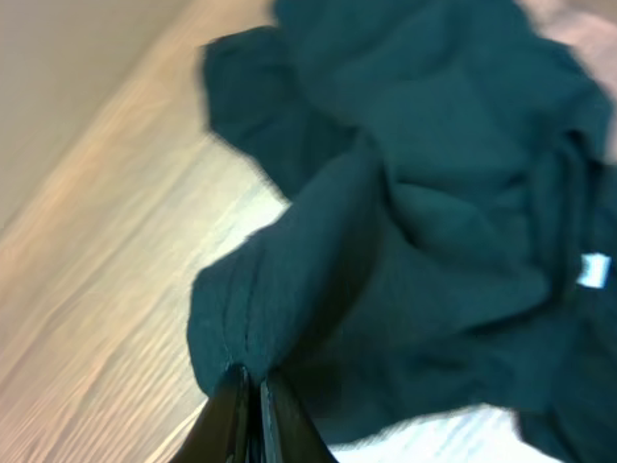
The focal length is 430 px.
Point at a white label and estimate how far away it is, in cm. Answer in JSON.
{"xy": [595, 260], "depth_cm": 32.3}
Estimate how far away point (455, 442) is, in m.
0.39
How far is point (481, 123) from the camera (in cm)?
36.1
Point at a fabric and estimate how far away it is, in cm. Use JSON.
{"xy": [419, 119], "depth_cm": 37.8}
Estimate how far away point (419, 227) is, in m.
0.36
